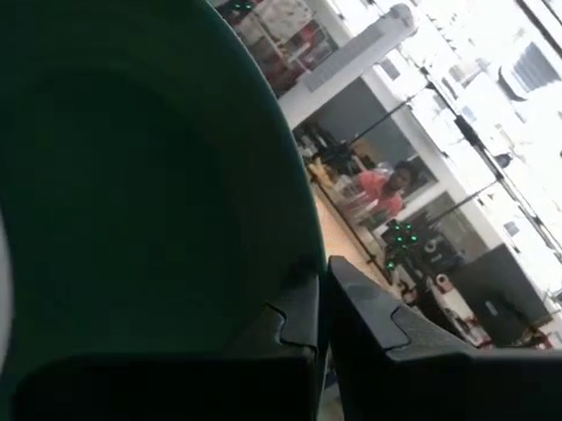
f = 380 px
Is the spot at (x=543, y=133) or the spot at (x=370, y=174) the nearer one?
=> The spot at (x=370, y=174).
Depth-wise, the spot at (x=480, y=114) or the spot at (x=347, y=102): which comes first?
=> The spot at (x=347, y=102).
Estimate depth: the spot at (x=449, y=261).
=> Approximately 2.84 meters.
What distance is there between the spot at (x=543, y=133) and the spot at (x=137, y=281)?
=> Approximately 4.30 meters.
